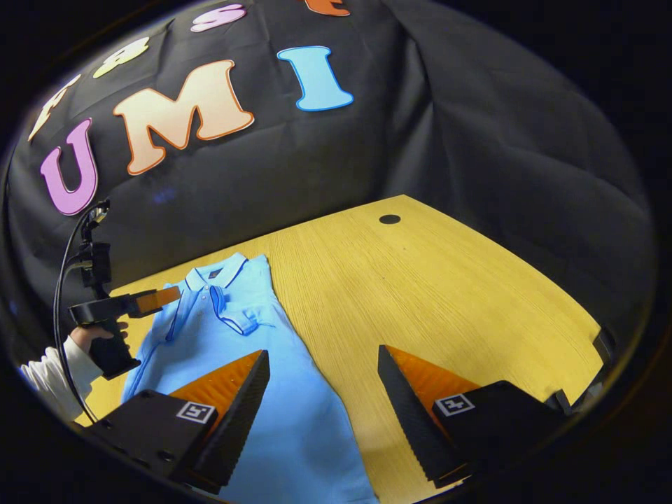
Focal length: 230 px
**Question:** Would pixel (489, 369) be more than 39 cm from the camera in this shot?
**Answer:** no

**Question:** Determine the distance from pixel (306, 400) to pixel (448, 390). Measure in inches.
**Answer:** 7.8

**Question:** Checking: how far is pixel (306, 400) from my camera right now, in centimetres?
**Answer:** 20.7

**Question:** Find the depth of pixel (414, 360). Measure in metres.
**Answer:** 0.117

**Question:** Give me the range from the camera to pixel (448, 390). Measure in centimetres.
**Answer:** 7.8

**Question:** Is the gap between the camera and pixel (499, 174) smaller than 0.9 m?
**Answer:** yes

